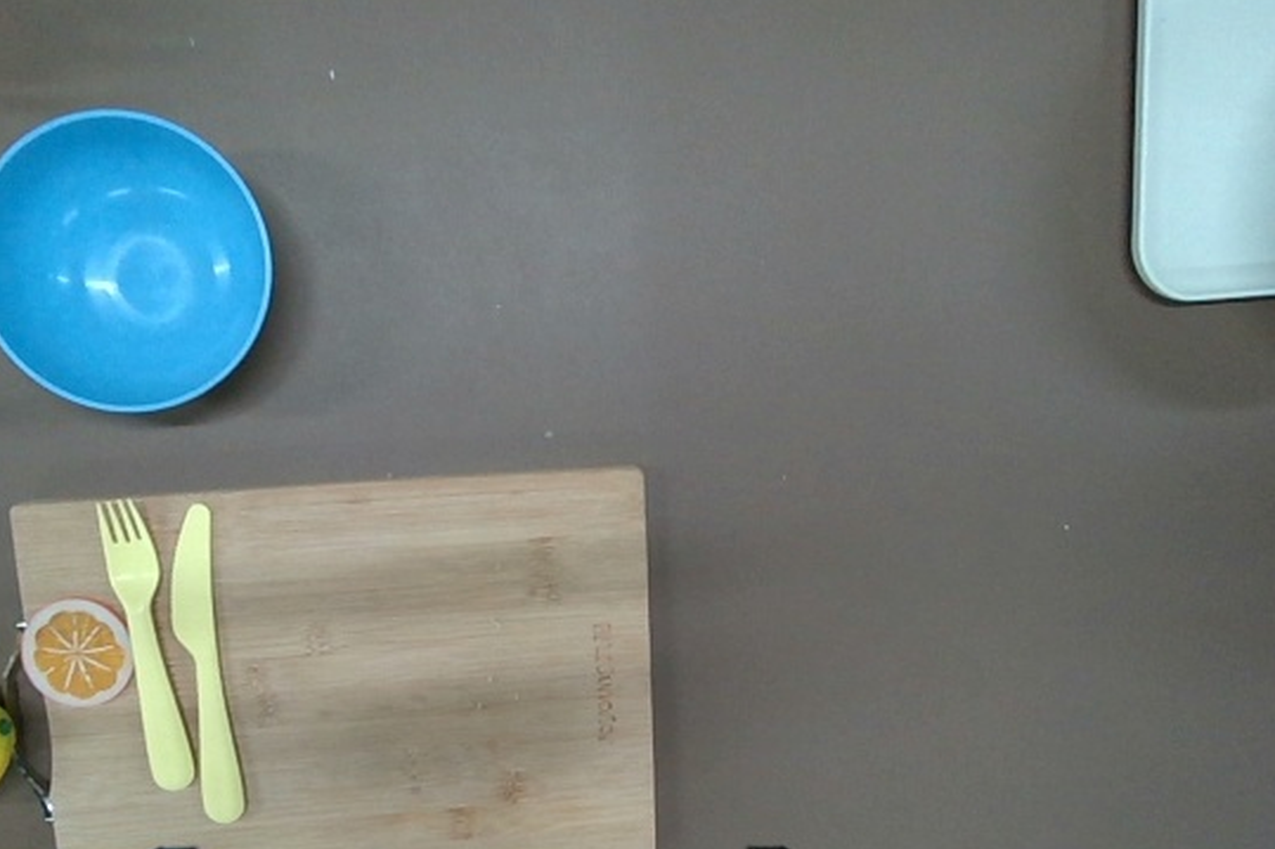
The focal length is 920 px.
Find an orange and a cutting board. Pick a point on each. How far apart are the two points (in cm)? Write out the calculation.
Orange: pixel (76, 646), depth ~ 47.4 cm
Cutting board: pixel (438, 639), depth ~ 49.5 cm
Gap across the image ~ 18.6 cm
Depth gap = 49.5 - 47.4 = 2.1 cm
Straight-line distance = sqrt(gap across the image**2 + depth gap**2) = sqrt(18.6**2 + 2.1**2) = 18.7 cm
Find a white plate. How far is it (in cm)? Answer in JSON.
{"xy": [1205, 232], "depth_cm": 50.8}
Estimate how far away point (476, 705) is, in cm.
50.2
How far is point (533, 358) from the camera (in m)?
0.49
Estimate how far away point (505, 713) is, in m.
0.50
